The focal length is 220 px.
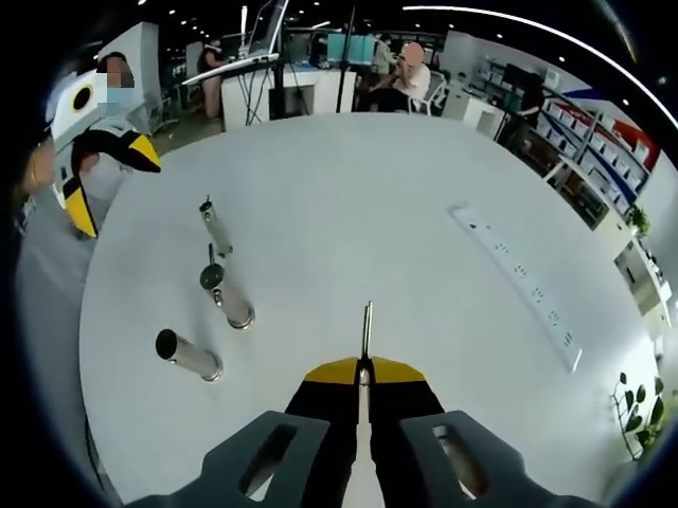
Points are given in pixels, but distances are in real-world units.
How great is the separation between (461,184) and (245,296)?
0.384 meters

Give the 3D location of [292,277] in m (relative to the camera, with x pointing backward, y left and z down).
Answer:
(-0.207, 0.057, 0.018)

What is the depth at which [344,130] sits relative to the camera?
44.6cm

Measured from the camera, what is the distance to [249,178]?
0.979 feet

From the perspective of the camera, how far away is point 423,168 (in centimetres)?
37.5

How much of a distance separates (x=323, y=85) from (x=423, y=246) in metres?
1.982

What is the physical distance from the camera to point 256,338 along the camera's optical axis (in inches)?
6.56

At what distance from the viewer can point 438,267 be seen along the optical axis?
0.774 feet

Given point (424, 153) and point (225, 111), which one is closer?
point (424, 153)

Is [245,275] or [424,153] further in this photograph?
[424,153]

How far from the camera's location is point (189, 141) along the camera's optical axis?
1980 mm

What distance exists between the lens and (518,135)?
2658 millimetres

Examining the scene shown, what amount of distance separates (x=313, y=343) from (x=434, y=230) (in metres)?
0.200

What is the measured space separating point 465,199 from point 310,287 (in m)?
0.289

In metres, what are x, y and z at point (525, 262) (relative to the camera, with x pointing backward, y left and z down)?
(-0.263, -0.256, 0.006)

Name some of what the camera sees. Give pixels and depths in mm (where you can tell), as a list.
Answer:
- cotter pin (366, 329)
- bare pin (189, 355): 105 mm

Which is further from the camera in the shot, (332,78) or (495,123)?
(495,123)

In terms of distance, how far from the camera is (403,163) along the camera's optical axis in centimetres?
37.6
